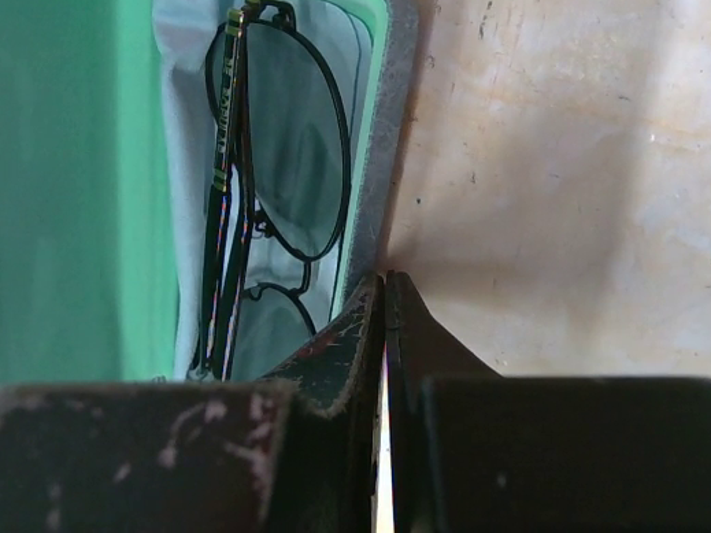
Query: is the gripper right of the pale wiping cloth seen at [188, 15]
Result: Yes.
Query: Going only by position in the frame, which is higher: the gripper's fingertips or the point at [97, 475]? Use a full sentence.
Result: The gripper's fingertips are higher in the frame.
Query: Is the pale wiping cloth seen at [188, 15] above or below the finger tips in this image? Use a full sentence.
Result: In the image, the pale wiping cloth seen at [188, 15] is above the finger tips.
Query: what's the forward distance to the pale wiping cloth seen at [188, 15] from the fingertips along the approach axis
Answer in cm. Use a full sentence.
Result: Only counting the approach direction, the pale wiping cloth seen at [188, 15] is forward of the fingertip plane by 3.7 centimetres.
